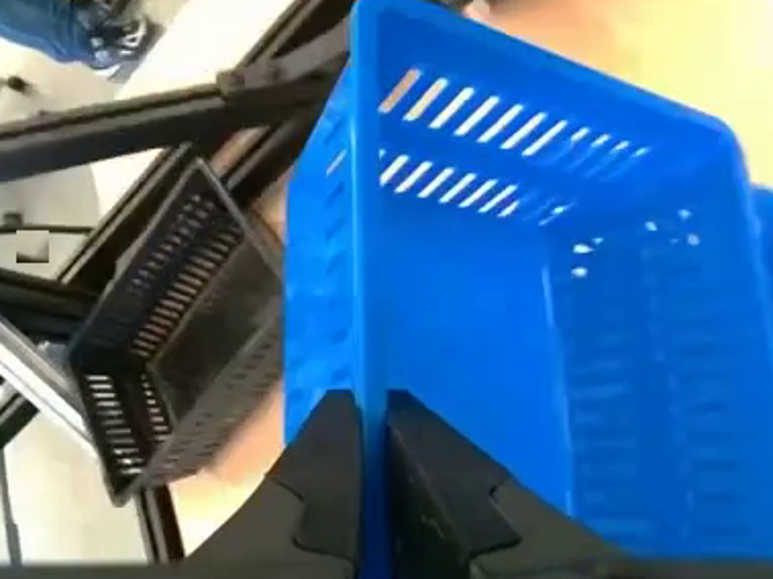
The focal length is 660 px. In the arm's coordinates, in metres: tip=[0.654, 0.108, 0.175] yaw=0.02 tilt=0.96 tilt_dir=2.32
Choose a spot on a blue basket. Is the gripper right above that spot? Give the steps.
Blue basket: at (555, 304)
Where the gripper would land: (592, 450)
Error right in the image ≈ -0.004 m
Error up in the image ≈ 0.041 m
Image right, in the arm's axes = (cos(yaw), sin(yaw)) = (cos(0.02), sin(0.02)) = (1.000, 0.020)
Image up, in the arm's axes = (-sin(yaw), cos(yaw)) = (-0.020, 1.000)
Move = error right × image right + error up × image up = -0.004 × (1.000, 0.020) + 0.041 × (-0.020, 1.000) = (-0.005, 0.041) m
Goal = tip + move = (0.654, 0.108) + (-0.005, 0.041) = (0.649, 0.149) m
Distance to move = √((-0.005)² + 0.041²) = 0.041 m
Lined up (within 0.02 m)? 0.041 ≥ 0.02, so no
